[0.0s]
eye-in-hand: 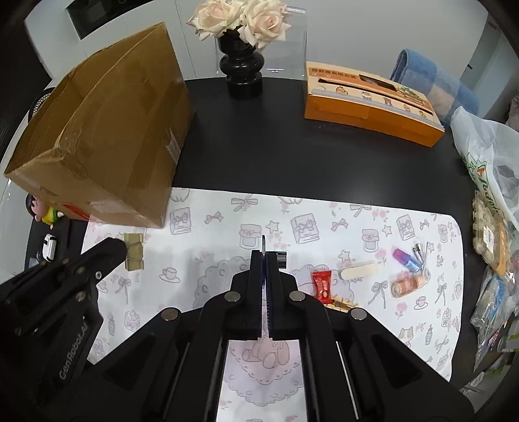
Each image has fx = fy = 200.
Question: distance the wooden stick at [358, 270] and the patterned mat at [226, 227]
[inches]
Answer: 8.0

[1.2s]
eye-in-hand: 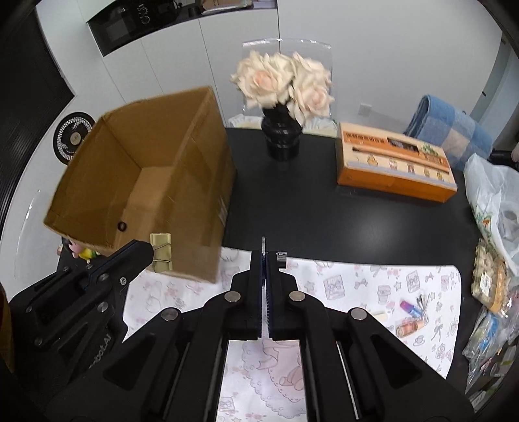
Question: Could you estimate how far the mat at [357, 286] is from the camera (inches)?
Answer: 12.7

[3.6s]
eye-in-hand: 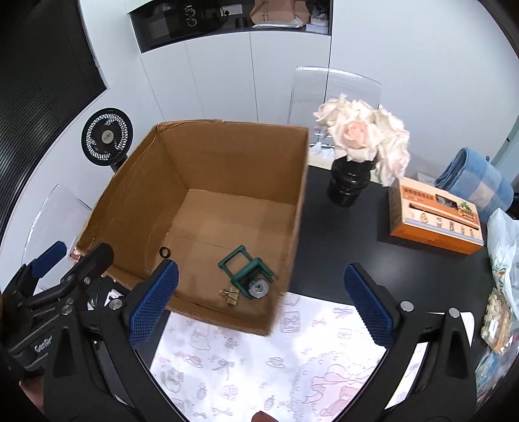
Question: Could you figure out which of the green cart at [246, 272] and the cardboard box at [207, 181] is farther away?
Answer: cardboard box

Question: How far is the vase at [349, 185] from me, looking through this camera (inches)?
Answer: 15.4

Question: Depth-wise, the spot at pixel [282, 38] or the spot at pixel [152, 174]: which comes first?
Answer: spot at pixel [152, 174]

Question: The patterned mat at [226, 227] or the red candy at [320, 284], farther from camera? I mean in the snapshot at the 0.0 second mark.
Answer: patterned mat

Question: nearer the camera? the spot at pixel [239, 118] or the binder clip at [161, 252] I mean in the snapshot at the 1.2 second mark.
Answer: binder clip at [161, 252]

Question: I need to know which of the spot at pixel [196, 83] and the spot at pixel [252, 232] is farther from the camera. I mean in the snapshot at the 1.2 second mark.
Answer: spot at pixel [196, 83]

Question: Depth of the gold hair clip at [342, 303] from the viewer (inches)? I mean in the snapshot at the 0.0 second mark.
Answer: 9.3

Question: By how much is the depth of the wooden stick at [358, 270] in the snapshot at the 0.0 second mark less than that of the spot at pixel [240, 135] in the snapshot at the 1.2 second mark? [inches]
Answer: 10.5

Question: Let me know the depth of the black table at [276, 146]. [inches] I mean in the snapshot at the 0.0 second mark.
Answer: 13.5

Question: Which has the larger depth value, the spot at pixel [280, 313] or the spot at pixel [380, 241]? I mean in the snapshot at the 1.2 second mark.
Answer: spot at pixel [380, 241]

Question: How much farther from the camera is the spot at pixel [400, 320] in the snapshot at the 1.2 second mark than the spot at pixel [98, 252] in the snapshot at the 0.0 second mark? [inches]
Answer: 6.9

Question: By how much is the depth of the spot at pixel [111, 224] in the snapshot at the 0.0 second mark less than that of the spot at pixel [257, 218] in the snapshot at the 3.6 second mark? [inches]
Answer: 5.4

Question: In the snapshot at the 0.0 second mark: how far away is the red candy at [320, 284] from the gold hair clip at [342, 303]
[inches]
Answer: 1.7

